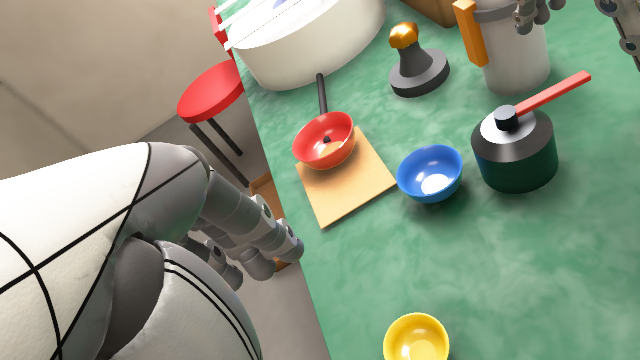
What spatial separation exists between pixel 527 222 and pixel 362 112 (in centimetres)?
36.8

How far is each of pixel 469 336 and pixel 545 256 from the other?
0.387 ft

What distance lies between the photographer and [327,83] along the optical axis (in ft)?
2.918

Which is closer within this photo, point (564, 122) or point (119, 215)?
point (119, 215)

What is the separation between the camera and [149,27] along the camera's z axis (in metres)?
2.811

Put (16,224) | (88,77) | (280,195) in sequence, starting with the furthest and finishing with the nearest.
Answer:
(88,77)
(280,195)
(16,224)

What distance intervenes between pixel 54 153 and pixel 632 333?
3226 mm

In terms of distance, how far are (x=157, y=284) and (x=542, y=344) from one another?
42.0 centimetres

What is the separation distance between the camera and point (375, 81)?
2.655ft

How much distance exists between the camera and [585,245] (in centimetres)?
43.7

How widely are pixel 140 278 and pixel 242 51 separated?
2.979ft

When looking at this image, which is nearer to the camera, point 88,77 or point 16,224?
point 16,224

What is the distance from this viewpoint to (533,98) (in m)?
0.475

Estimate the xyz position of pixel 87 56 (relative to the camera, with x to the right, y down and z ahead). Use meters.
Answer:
(-1.547, -0.822, 2.812)

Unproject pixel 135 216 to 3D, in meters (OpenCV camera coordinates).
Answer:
(-0.038, 0.007, 0.087)

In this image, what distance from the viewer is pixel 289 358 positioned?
4.664 ft

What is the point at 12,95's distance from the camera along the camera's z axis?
9.133 feet

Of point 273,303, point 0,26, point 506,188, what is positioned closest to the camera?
point 506,188

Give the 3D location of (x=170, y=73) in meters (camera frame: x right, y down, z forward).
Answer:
(-1.070, -0.762, 3.026)

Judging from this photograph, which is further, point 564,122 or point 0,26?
point 0,26

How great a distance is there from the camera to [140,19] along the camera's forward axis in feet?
9.082

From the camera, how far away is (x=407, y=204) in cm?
58.2

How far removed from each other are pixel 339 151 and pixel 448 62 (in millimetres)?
267
